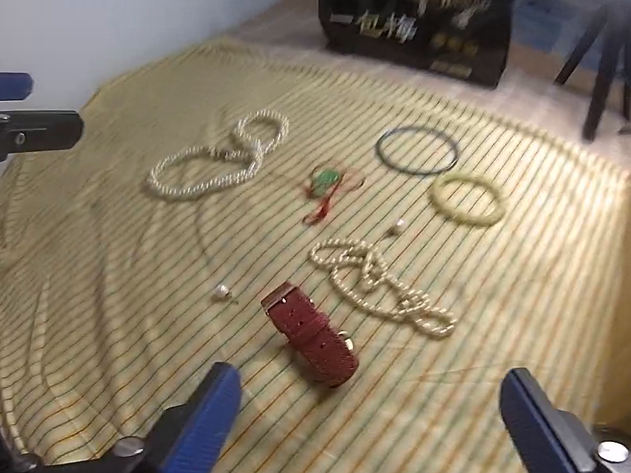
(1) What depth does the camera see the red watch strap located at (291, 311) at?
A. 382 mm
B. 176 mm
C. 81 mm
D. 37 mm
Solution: B
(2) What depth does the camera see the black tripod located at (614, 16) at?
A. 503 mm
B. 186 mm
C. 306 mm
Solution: C
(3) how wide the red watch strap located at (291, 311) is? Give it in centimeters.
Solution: 2.0 cm
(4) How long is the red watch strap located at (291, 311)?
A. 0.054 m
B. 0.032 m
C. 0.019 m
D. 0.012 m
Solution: A
